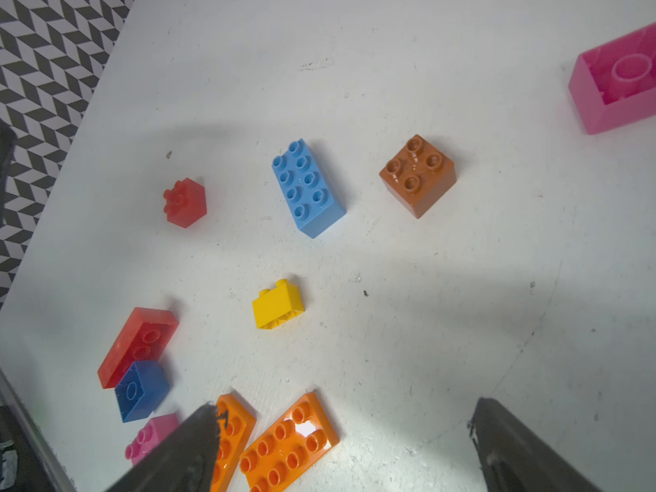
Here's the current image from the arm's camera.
**Give the depth of the spot at x=224, y=385 relative to the camera. I need it in millimetres. A rough figure will do. Write numbers in words.**
one hundred ninety-six millimetres

**How much farther from the viewer is the spot at x=295, y=425 than the spot at x=185, y=459 in millimetres? A rough figure will do. Write numbers in words.**
ninety millimetres

**Kindly provide the distance between the spot at x=357, y=461 and the spot at x=224, y=385. I need it in millimetres. A rough figure will do. Write numbers in words.**
one hundred five millimetres

**From the camera's point of view, is the spot at x=367, y=253 or the spot at x=365, y=53 farther away?**
the spot at x=365, y=53

**Who's farther from the camera here, the spot at x=357, y=461 or the spot at x=126, y=452?**
the spot at x=126, y=452

